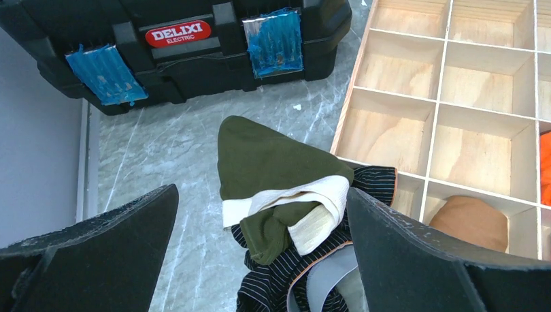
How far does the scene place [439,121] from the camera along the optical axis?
410 millimetres

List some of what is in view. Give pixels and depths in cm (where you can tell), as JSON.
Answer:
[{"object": "cream band", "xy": [326, 187]}, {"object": "olive green garment", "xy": [264, 157], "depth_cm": 38.0}, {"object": "underwear", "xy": [258, 300]}, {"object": "wooden tray", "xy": [346, 109], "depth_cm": 39.2}]

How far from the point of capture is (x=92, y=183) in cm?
45.7

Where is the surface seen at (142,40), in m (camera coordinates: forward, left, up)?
(0.347, 0.158, 0.137)

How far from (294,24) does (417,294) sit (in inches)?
12.93

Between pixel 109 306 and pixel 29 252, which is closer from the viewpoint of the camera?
pixel 29 252

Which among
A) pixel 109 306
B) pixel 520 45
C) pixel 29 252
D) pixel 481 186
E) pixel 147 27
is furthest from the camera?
pixel 520 45

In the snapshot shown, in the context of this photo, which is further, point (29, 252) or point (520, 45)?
point (520, 45)

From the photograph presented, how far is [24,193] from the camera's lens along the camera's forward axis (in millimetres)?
379

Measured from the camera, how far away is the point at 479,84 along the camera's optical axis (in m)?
0.43

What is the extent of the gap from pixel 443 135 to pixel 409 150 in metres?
0.05

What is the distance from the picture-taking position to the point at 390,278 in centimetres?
9.3

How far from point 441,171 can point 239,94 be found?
0.32 m

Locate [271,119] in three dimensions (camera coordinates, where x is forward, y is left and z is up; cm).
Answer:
(45.1, 0.6, 5.6)

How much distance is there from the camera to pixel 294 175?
14.48 inches

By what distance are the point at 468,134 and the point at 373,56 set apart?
18.6cm

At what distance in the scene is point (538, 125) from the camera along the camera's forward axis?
345 mm

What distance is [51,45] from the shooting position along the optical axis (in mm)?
340
